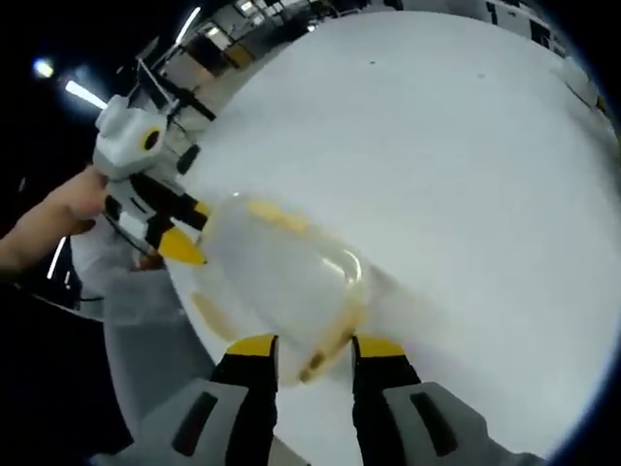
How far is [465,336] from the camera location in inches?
4.87

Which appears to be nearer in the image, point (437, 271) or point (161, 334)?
point (437, 271)

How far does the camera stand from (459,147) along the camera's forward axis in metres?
0.17

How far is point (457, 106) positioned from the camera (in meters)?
0.18

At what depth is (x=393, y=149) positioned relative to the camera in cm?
20.9

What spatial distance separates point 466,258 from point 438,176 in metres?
0.09

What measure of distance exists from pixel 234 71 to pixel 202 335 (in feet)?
15.46

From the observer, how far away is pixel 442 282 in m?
0.15

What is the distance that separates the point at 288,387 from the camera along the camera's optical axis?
7.14 inches

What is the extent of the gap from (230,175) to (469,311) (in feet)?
1.33

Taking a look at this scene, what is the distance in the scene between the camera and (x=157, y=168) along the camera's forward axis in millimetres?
194

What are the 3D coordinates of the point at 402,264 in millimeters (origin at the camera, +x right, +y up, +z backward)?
(79, -22, -171)

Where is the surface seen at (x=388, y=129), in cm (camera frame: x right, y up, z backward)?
(9.4, 13.7, -21.9)

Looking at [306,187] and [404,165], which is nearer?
[404,165]

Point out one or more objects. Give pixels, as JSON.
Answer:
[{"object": "container", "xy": [276, 276]}, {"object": "latch", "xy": [325, 351]}]

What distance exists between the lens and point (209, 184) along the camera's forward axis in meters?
0.39

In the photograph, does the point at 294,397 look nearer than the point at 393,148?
Yes

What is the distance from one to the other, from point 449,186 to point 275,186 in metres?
0.22
